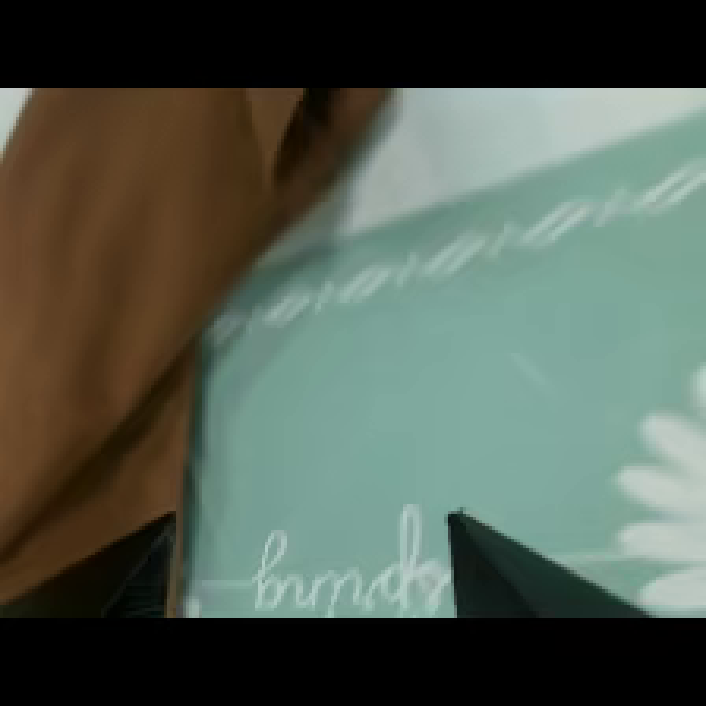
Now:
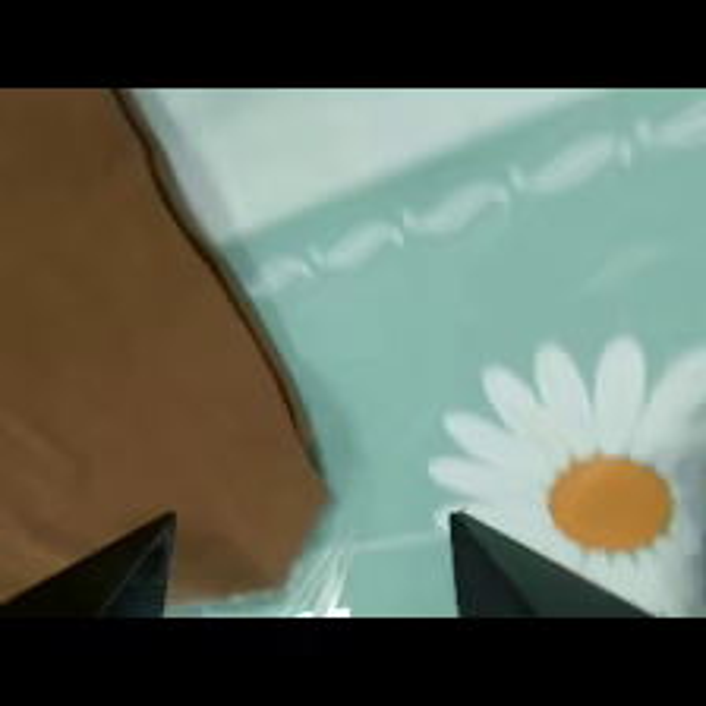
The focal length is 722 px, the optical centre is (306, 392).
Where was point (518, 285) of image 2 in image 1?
out of view
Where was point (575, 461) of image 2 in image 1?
out of view
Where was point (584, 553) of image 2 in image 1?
out of view
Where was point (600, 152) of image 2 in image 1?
out of view
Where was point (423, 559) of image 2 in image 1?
hidden
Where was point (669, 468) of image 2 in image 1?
out of view
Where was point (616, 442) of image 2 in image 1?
out of view
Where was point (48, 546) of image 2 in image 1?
hidden
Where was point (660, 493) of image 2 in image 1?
out of view
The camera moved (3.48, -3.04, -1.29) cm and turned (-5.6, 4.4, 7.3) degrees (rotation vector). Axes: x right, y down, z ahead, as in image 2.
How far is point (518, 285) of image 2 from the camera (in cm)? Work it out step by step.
In image 1: out of view, so can't triangulate
Depth by eye ≈ 23.8 cm
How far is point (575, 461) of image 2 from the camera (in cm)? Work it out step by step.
In image 1: out of view, so can't triangulate
Depth by eye ≈ 25.0 cm
